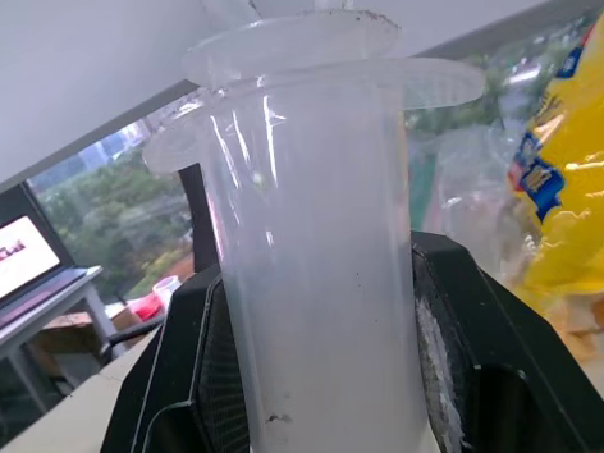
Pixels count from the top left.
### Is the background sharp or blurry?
Somewhat blurry

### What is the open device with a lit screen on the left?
A laptop

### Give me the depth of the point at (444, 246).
8.5cm

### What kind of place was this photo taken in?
It looks like an indoor room with large windows that show trees outside.

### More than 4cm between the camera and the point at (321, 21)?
yes

